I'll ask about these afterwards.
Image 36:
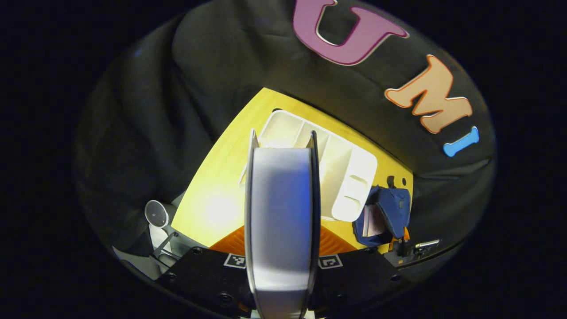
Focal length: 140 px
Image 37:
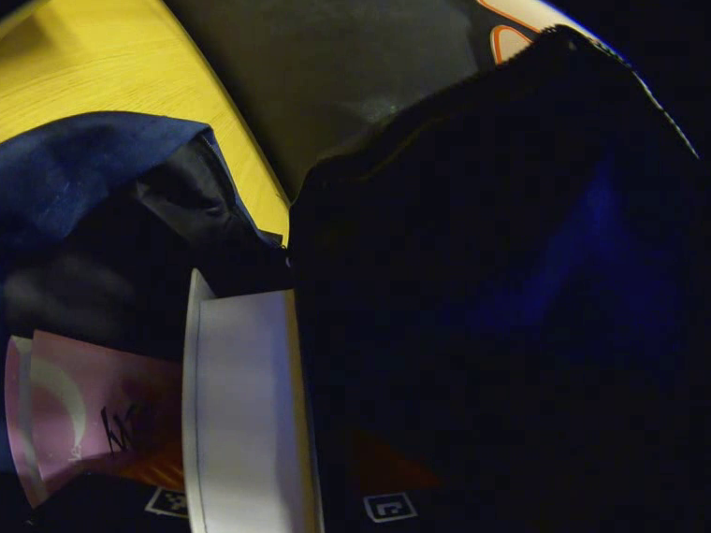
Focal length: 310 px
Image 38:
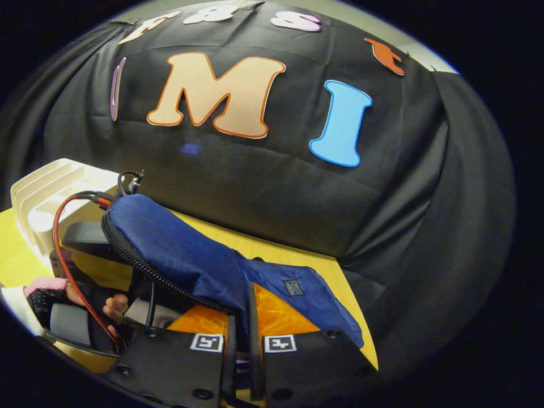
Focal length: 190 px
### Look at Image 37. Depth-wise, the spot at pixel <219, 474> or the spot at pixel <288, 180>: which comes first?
spot at pixel <219, 474>

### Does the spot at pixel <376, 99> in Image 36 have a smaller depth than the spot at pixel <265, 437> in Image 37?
No.

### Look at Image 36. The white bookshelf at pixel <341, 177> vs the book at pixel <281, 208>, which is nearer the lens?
book

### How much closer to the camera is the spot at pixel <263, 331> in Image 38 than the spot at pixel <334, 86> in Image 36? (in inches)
12.5

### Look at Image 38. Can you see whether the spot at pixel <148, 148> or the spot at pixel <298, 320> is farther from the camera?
spot at pixel <148, 148>

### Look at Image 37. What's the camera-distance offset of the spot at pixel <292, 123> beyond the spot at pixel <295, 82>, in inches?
2.1

